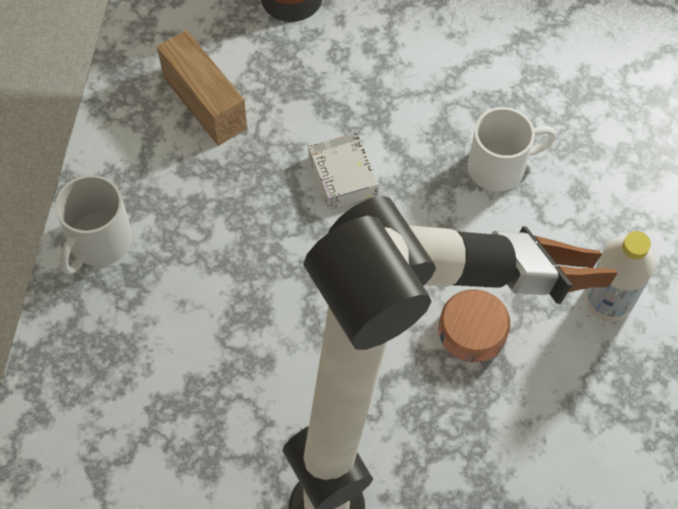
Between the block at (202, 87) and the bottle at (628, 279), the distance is 0.6 m.
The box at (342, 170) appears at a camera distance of 1.5 m.
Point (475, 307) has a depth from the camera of 1.5 m.
